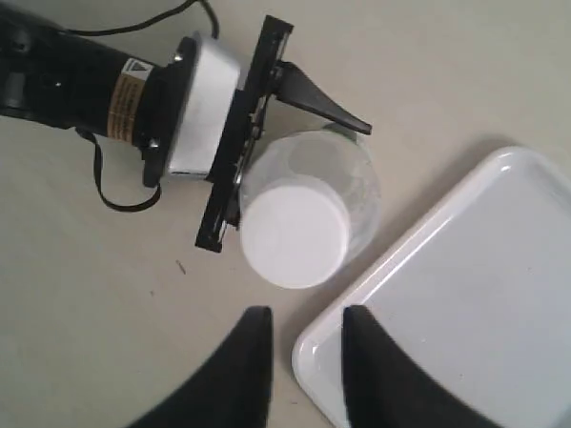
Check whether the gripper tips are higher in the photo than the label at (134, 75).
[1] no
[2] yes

[1]

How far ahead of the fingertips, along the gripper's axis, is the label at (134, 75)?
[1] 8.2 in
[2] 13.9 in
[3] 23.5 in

[1]

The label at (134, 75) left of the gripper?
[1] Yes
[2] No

[1]

